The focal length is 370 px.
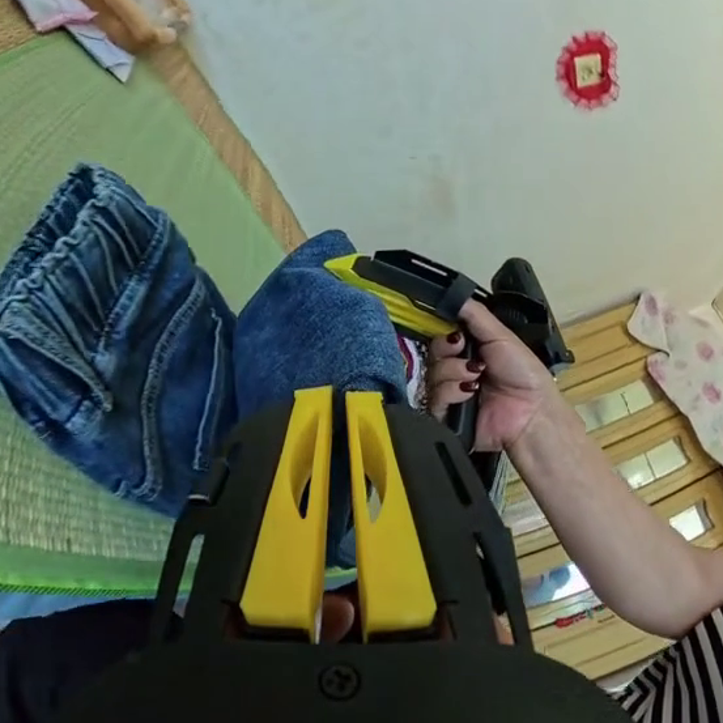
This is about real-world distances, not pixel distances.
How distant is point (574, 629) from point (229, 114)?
11.435 feet

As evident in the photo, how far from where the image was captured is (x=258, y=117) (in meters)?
1.186

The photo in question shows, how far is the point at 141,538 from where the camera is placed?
0.924ft

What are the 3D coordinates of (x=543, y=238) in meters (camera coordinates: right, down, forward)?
(1.093, -0.759, 2.037)

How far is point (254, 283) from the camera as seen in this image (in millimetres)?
898

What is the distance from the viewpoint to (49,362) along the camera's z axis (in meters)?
0.200

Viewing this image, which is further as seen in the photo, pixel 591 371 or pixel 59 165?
pixel 591 371

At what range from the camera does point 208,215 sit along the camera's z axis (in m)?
0.761

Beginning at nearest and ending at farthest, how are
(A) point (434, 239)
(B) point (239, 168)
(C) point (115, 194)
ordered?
(C) point (115, 194) < (B) point (239, 168) < (A) point (434, 239)

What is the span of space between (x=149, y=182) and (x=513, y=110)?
1490mm

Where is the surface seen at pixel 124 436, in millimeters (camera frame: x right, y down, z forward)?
(-193, 57, 258)

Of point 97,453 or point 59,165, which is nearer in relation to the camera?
point 97,453

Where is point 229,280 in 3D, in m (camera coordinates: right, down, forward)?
(-0.282, -0.180, 0.759)

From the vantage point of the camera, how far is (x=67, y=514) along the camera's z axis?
221 mm

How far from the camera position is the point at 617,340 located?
8.792ft

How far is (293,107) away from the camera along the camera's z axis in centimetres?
118.9

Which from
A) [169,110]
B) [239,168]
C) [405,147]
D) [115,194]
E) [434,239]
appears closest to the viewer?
[115,194]

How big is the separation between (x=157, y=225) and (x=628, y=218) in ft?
8.775

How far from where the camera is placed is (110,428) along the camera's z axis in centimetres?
24.6

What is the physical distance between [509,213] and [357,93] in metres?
1.046

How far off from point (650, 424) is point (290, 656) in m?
3.288

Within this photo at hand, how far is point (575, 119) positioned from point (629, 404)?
2149mm

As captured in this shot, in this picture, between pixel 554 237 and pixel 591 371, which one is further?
pixel 591 371
